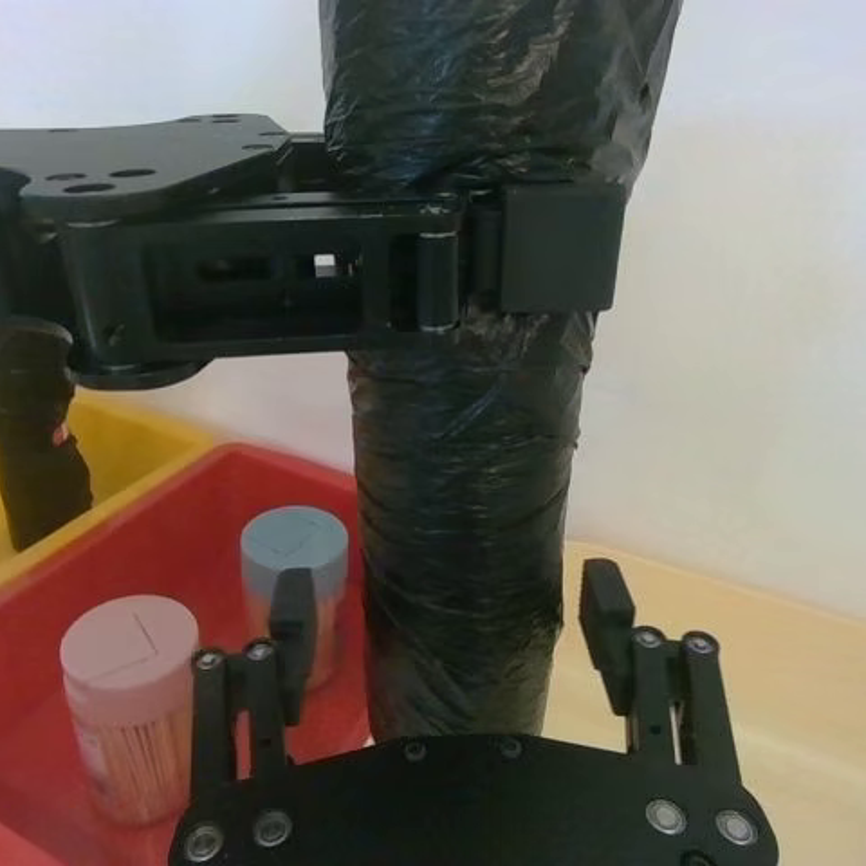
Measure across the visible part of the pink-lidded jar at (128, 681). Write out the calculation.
Real span ~ 9.0 cm
Opposite edges: (128, 598), (128, 823)
Span in the image = 823 - 598 = 225 px
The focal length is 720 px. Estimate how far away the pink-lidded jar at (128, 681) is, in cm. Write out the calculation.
Distance = focal length * real span / span in the image = 720 * 9.0 / 225 = 28.8 cm
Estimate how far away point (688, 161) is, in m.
0.291
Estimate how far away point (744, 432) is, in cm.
32.3
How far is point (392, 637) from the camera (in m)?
0.149
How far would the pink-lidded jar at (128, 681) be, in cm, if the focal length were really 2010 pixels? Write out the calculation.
Distance = focal length * real span / span in the image = 2010 * 9.0 / 225 = 80.4 cm
